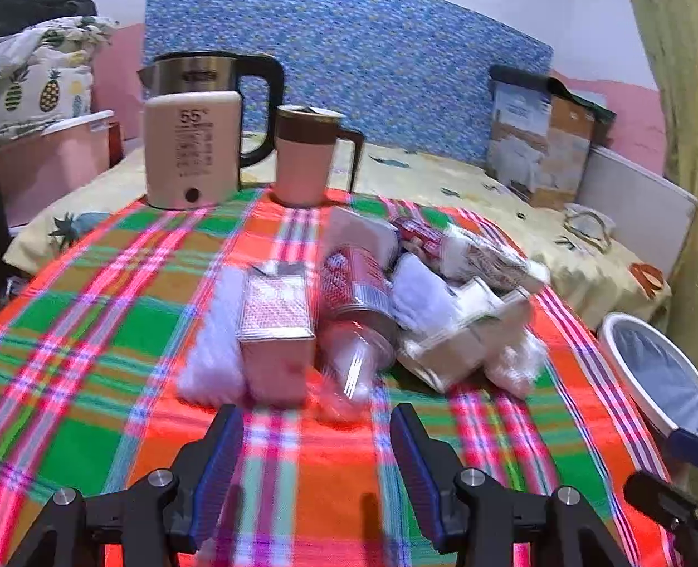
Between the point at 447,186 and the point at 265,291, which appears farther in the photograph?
the point at 447,186

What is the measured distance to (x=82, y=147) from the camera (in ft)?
2.48

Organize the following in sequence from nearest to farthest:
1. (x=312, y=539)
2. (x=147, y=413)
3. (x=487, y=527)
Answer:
(x=487, y=527) < (x=312, y=539) < (x=147, y=413)

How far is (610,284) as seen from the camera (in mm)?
747

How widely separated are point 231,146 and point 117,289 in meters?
0.27

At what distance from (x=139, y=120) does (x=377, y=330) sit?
1.58 meters

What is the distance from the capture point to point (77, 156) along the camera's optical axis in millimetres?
742

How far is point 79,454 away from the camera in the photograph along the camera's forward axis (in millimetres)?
118

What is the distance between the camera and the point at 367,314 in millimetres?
192

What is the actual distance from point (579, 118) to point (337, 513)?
1562mm

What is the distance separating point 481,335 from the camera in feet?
0.63

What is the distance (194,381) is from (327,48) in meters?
1.50

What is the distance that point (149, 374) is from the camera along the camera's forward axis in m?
0.18

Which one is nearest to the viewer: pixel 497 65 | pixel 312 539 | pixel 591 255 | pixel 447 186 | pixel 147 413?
pixel 312 539

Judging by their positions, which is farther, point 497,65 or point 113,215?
point 497,65

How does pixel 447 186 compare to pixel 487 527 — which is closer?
pixel 487 527

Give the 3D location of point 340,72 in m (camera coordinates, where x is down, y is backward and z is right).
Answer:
(-0.913, -1.282, -0.016)

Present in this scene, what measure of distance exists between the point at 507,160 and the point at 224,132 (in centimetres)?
135.2

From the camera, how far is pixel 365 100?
4.474 ft

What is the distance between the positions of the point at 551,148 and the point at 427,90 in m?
0.60

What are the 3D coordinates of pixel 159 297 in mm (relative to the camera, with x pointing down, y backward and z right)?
(8, -240, -148)

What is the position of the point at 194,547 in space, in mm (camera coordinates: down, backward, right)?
(57, -53, -33)

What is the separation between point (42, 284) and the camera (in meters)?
0.22
